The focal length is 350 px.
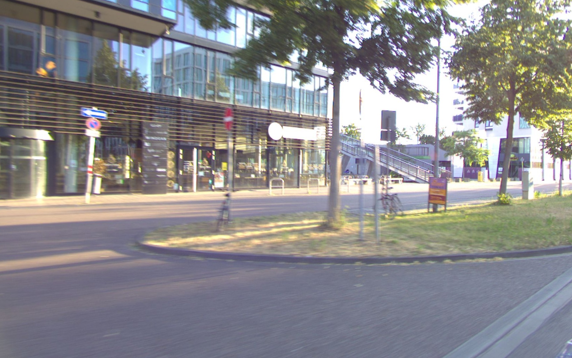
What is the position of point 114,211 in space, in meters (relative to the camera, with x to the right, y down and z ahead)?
(-5.63, 1.01, 11.68)

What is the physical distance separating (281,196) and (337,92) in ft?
34.2

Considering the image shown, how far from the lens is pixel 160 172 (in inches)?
708

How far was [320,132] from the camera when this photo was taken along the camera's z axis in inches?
983

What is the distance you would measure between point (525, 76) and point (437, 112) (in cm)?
420

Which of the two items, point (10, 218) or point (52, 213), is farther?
point (52, 213)

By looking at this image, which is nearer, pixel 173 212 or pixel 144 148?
pixel 173 212

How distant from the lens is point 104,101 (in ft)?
55.5

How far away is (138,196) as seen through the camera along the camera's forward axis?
53.2ft

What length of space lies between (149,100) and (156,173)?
360 centimetres

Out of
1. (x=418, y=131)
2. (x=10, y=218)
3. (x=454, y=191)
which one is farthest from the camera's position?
(x=418, y=131)

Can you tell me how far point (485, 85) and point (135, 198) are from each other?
15814 millimetres

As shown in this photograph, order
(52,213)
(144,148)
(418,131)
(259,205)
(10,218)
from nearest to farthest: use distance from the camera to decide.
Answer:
(10,218) → (52,213) → (259,205) → (144,148) → (418,131)

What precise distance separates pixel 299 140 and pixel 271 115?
2896 millimetres

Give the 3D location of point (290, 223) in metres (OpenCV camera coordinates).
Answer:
(0.13, 1.08, 8.79)

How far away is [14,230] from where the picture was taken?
8.29 m

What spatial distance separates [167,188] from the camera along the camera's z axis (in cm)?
1888

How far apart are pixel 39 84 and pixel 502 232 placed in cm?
1785

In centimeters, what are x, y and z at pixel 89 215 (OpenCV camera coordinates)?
(-589, 105, 1069)

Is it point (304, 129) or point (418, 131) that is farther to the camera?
point (418, 131)

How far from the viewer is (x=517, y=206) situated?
12431 mm

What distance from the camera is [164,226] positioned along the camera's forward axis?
875 centimetres

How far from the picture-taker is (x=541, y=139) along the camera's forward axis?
1948 centimetres
